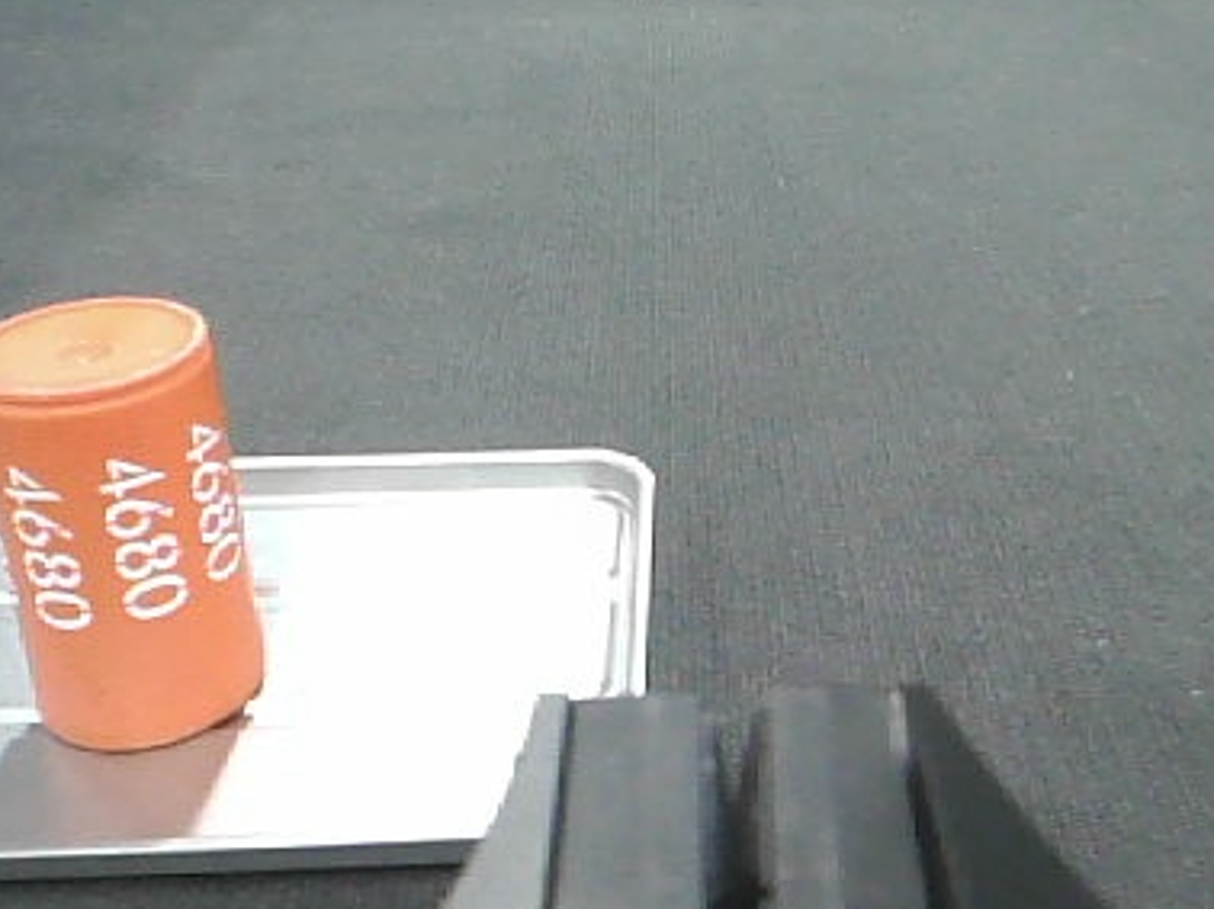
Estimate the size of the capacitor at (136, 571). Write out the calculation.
Actual span ≈ 9.2 cm
Edges: (69, 303), (179, 742)
Span in pixels = √((179 - 69)² + (742 - 303)²) = 453 px
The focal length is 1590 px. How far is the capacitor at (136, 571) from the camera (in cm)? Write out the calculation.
Distance = focal length · actual span / span in pixels = 1590 · 9.2 / 453 = 32.3 cm
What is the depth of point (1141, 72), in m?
0.748
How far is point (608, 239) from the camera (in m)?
0.575
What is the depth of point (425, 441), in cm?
44.4
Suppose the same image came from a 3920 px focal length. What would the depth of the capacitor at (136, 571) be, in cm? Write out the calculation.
Distance = focal length · actual span / span in pixels = 3920 · 9.2 / 453 = 79.6 cm
